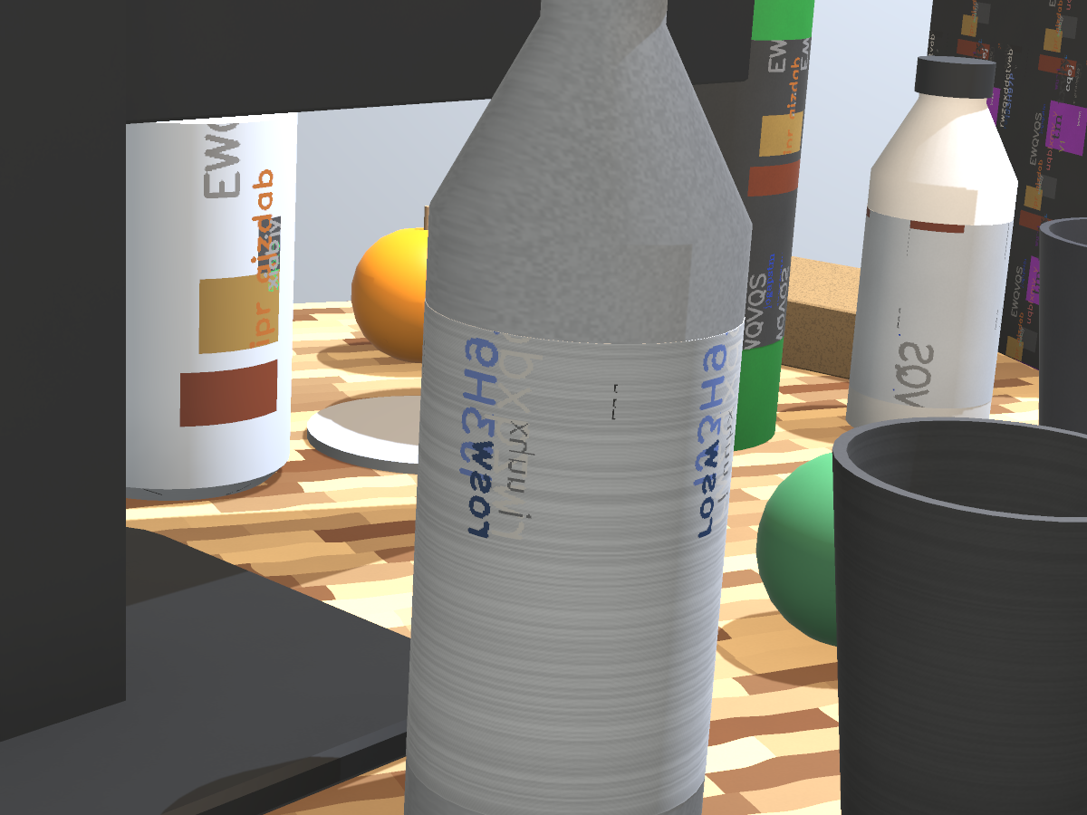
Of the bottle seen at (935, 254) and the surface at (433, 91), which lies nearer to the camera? Should be the surface at (433, 91).
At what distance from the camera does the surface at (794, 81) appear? Its depth is about 72.2 centimetres.
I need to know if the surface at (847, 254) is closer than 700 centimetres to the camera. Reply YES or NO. YES
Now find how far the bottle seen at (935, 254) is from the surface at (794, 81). I get 9.0 centimetres.
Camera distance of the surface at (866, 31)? Approximately 346.9 centimetres.
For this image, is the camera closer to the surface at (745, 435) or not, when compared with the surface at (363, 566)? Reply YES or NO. NO
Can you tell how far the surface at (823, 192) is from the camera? Its depth is about 355.8 centimetres.
